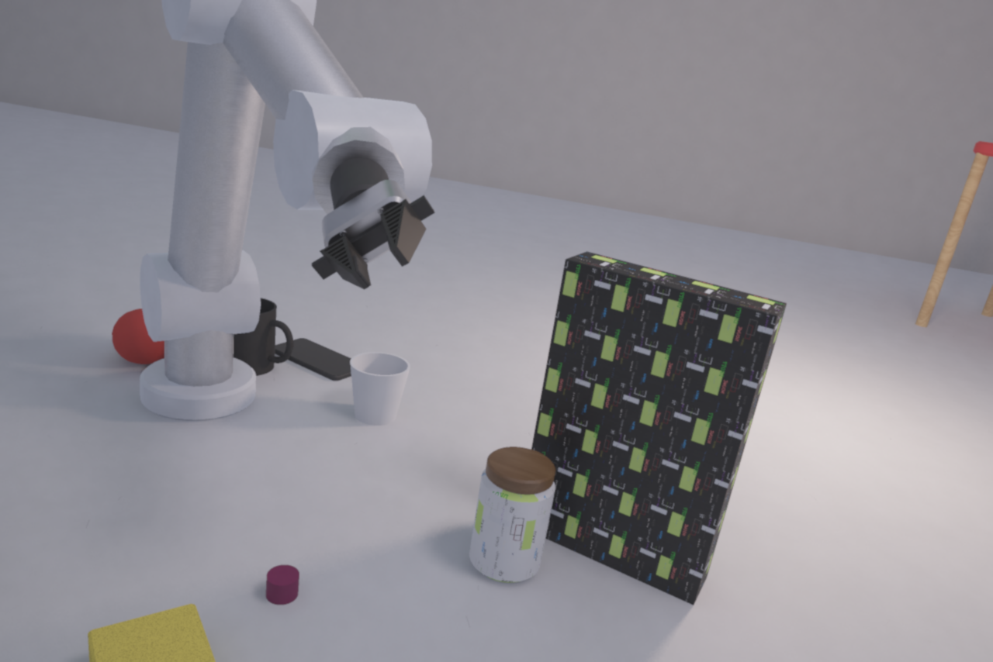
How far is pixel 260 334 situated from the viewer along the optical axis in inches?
40.31

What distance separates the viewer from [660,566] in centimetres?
71.5

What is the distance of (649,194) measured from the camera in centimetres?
287.9

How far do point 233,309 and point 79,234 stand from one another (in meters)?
0.903

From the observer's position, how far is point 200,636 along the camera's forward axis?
54.2 centimetres

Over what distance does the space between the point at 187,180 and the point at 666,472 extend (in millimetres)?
582

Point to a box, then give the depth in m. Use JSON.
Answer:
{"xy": [649, 415], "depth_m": 0.683}

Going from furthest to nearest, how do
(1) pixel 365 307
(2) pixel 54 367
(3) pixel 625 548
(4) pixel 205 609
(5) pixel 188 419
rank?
(1) pixel 365 307 → (2) pixel 54 367 → (5) pixel 188 419 → (3) pixel 625 548 → (4) pixel 205 609

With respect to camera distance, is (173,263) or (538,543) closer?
(538,543)

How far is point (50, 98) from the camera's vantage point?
3.239 m

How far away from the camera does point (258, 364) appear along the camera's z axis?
1.039 meters

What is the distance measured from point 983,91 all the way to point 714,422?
259.7 centimetres

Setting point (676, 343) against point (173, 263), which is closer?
point (676, 343)

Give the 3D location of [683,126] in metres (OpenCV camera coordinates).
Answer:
(0.713, -0.778, 2.777)

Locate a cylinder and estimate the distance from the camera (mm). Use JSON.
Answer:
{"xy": [282, 584], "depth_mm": 625}

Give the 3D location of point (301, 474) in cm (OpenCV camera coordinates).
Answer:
(-22.0, 16.2, 82.3)

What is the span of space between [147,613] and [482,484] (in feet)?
0.983

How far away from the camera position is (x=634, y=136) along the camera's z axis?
2.822 meters

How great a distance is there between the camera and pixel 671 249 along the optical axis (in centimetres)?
231.3
